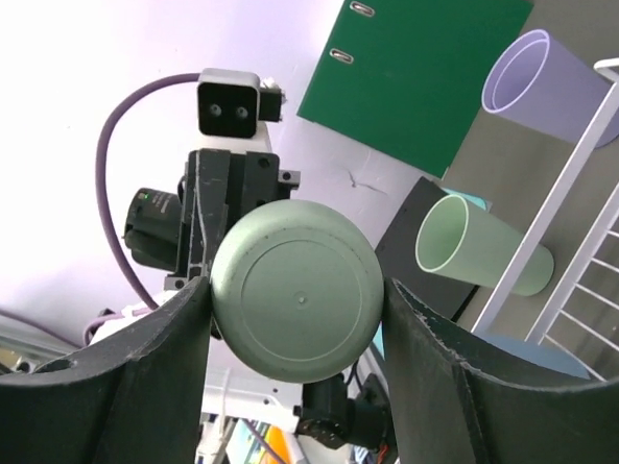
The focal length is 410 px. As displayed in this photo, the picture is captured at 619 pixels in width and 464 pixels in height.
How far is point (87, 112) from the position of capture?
0.73 meters

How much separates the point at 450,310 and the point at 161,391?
531 mm

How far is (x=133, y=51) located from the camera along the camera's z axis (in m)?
0.70

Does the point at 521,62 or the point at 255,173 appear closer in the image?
the point at 255,173

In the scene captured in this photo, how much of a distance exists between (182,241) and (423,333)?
0.724ft

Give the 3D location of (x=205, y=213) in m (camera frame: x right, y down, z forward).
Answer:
(-0.061, -0.011, 0.240)

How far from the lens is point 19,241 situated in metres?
0.78

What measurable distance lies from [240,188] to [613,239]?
0.36 m

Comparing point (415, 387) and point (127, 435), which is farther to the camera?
point (415, 387)

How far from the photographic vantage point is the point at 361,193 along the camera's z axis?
82.7cm

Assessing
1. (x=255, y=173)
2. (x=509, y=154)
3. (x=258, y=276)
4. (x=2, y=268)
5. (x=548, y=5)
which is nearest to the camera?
(x=258, y=276)

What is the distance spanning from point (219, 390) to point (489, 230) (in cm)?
39.0

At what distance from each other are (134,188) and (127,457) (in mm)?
773

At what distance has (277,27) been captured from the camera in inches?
28.27

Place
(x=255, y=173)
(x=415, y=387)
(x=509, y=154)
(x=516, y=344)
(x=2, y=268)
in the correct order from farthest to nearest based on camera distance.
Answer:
(x=2, y=268) → (x=509, y=154) → (x=516, y=344) → (x=255, y=173) → (x=415, y=387)

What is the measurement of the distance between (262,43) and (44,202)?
504mm

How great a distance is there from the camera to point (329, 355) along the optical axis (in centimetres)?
13.0

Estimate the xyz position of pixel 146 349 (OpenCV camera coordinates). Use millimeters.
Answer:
(-33, 24, 82)

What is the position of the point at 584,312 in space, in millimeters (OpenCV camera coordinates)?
(263, 77, 386)

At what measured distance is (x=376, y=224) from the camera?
85.1 cm

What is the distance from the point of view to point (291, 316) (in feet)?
0.42

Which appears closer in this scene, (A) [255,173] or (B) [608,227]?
(A) [255,173]

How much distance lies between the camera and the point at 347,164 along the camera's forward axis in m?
0.81
